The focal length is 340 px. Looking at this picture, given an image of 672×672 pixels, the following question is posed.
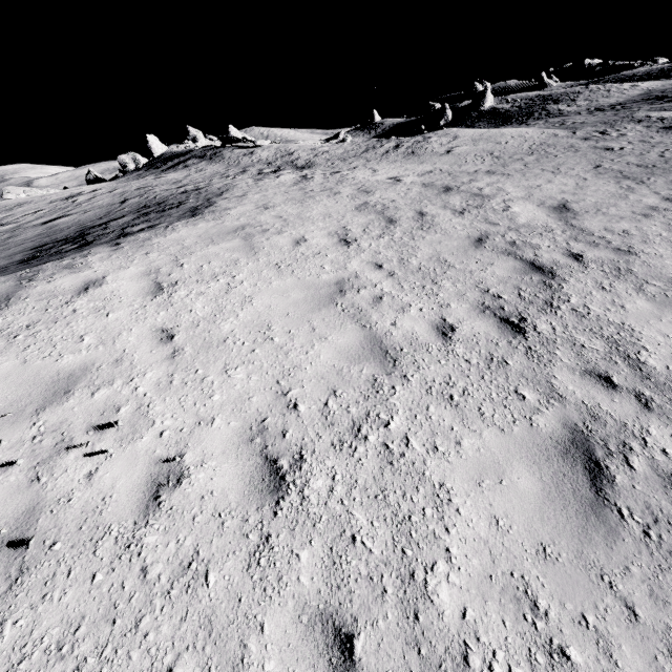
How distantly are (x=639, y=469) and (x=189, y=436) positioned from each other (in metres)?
4.58

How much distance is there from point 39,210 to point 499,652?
77.8ft

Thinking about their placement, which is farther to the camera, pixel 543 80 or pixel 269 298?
pixel 543 80

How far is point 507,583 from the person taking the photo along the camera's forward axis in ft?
8.60

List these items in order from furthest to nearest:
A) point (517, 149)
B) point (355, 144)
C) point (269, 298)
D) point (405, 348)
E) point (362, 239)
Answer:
1. point (355, 144)
2. point (517, 149)
3. point (362, 239)
4. point (269, 298)
5. point (405, 348)

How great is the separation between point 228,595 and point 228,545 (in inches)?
14.0

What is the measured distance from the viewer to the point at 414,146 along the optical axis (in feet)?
77.7

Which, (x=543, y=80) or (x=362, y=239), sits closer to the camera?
(x=362, y=239)

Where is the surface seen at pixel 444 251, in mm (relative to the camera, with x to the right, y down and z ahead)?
(2413, -1877, 7461)

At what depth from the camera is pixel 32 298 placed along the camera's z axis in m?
5.36

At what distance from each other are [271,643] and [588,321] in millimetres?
5657

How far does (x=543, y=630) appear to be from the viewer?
2414 mm

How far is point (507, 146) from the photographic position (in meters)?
19.7

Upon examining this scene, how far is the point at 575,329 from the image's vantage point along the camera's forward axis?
16.5 feet

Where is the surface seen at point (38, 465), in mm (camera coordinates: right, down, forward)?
(-2974, 1296, 3357)

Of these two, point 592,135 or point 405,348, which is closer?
point 405,348

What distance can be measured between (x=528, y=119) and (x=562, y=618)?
160ft

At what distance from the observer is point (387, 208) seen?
34.2 ft

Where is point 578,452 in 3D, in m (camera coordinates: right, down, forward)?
(2.48, 1.19, 3.44)

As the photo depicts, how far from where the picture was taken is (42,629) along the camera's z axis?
7.94ft

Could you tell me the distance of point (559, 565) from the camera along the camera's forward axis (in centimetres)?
271

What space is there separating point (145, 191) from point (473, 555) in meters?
20.8

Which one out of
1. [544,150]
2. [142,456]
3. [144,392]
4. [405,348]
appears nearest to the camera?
[142,456]
